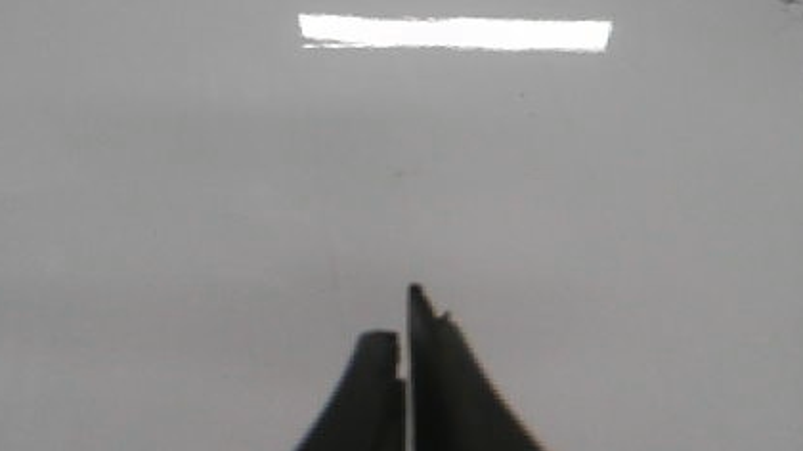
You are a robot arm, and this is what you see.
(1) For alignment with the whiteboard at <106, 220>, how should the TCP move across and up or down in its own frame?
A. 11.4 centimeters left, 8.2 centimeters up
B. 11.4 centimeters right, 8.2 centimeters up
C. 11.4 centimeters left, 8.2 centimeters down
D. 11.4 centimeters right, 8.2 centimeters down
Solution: C
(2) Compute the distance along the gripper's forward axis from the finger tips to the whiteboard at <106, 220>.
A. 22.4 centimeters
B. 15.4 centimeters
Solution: A
